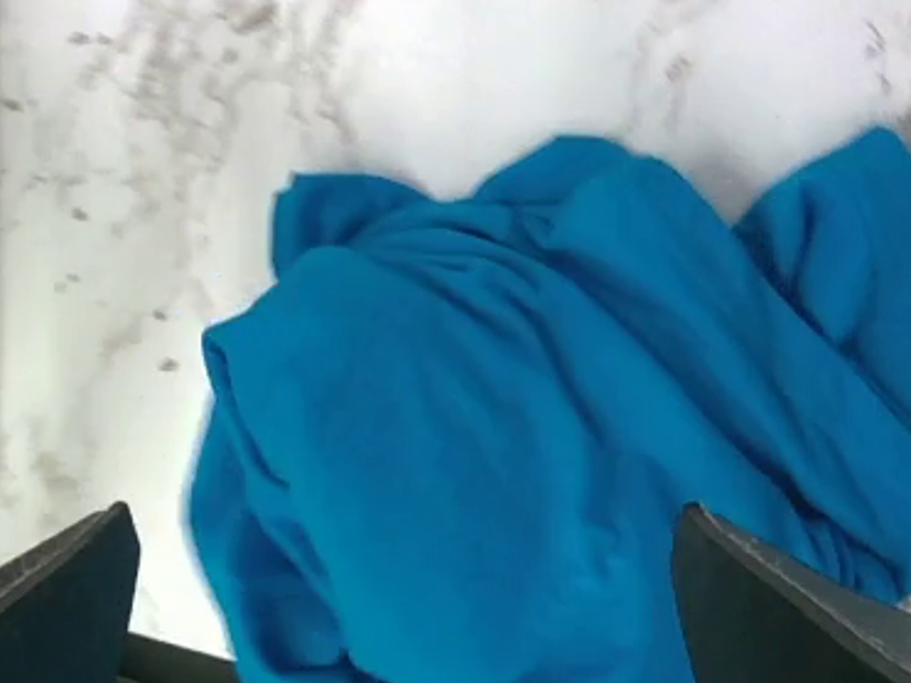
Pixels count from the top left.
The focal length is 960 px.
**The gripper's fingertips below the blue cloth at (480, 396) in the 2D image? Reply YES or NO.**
YES

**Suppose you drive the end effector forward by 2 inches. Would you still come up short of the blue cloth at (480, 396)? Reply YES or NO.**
YES

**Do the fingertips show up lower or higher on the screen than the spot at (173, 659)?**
higher

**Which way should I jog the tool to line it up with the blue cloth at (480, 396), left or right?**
right

